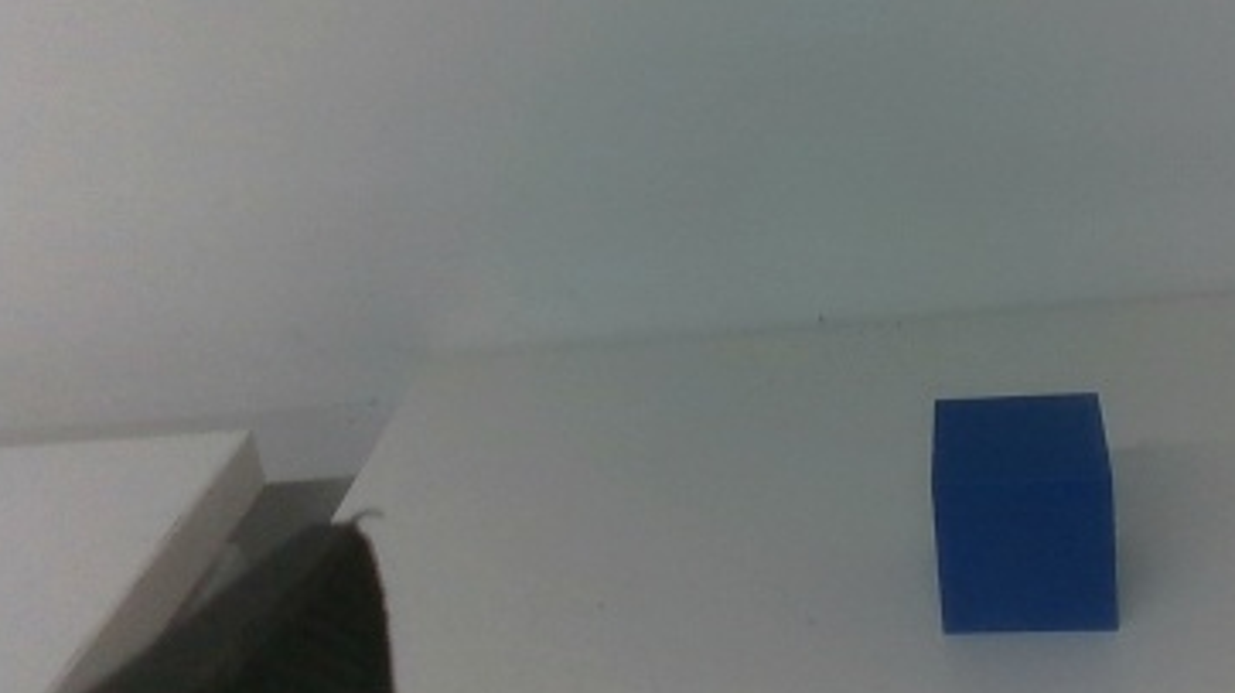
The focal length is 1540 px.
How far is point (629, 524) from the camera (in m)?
0.528
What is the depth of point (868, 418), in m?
0.578
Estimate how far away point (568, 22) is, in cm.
60.5
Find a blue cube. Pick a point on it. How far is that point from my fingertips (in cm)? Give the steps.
Where the fingertips would meet: at (859, 628), depth ≈ 11.9 cm
Blue cube: at (1018, 452), depth ≈ 44.1 cm
Forward = object depth - fingertip depth = 44.1 - 11.9 = 32.2 cm
Right of the fingertips ≈ 5.6 cm
Down from the fingertips ≈ 3.4 cm
Straight-line distance = √(forward² + right² + down²) = √(32.2² + 5.6² + 3.4²) = 32.9 cm
